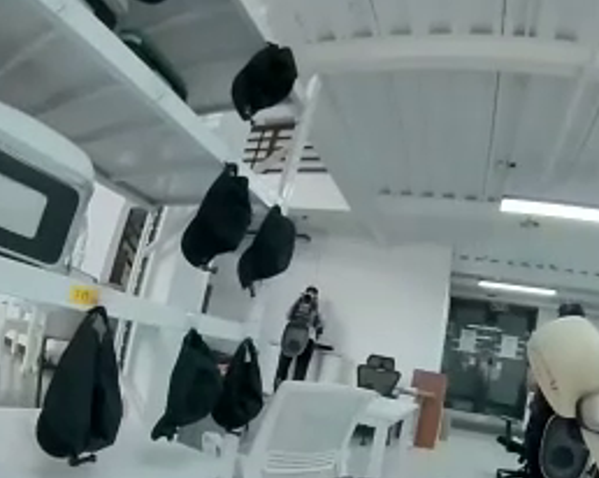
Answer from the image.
Q1. please estimate depth for point column 133, row 112
Answer in a sentence.
A1. That's 0.78 m.

Q2. please estimate depth for point column 282, row 288
Answer in a sentence.
A2. That's 4.84 m.

Q3. please estimate depth for point column 177, row 207
Answer in a sentence.
A3. That's 1.40 m.

Q4. please estimate depth for point column 330, row 251
Answer in a sentence.
A4. That's 4.86 m.

